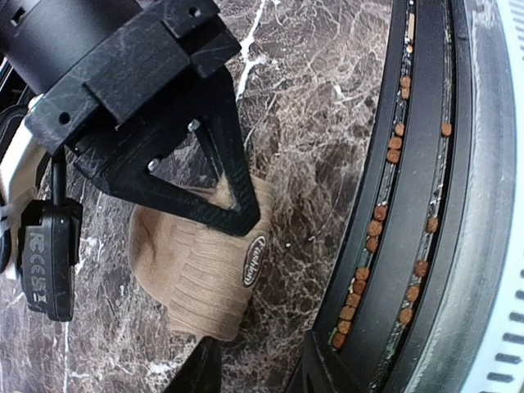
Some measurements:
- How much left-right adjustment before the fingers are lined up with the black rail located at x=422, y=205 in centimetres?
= 9 right
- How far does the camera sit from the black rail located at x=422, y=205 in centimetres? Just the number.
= 13
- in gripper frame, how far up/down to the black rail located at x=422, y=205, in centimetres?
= 3 up
